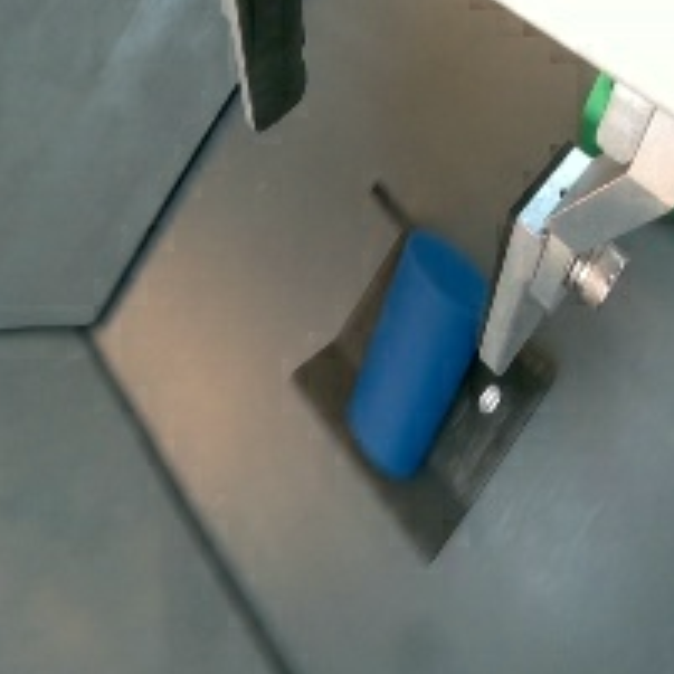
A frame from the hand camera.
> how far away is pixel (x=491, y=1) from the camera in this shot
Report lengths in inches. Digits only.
13.6
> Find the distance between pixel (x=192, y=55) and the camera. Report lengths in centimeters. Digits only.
39.5
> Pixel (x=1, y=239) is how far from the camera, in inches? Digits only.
16.2
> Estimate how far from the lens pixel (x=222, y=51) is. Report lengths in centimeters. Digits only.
39.9
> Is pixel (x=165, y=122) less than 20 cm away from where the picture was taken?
no
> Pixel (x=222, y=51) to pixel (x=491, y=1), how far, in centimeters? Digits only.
20.1
